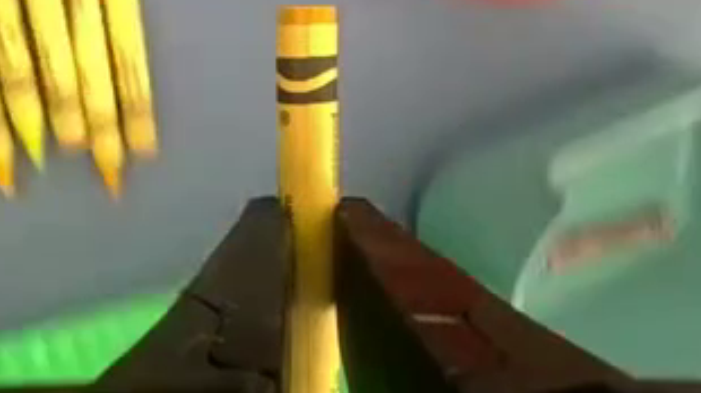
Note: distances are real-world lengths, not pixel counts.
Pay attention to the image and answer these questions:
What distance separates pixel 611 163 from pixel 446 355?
0.256 metres

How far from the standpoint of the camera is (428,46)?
0.773 feet

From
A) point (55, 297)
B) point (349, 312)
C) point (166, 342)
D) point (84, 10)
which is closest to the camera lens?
point (166, 342)

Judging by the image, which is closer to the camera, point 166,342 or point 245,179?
point 166,342

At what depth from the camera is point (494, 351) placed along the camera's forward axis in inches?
2.65

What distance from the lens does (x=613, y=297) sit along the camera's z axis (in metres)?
0.325

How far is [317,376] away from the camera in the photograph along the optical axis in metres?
0.106

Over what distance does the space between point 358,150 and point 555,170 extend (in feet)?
0.193

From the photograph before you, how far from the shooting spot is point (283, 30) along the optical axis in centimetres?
10.0

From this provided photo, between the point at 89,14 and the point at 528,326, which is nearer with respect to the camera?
the point at 528,326

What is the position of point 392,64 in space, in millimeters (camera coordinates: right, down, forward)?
(12, -41, 231)

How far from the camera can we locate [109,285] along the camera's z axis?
0.211 metres

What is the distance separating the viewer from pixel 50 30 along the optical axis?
163mm

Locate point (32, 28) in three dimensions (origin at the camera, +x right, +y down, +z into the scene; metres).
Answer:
(-0.075, -0.040, 0.163)

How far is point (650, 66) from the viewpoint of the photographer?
0.975 ft

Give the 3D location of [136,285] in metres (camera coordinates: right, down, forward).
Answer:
(-0.064, 0.027, 0.216)

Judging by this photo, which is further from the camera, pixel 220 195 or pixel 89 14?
pixel 220 195

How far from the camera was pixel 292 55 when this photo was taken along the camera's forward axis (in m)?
0.100

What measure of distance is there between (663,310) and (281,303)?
280 millimetres

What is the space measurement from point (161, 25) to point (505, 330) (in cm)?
14.2

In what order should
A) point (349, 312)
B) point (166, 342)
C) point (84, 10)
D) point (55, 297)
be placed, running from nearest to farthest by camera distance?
point (166, 342)
point (349, 312)
point (84, 10)
point (55, 297)

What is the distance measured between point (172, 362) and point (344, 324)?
0.036 meters

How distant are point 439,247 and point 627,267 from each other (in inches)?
4.94
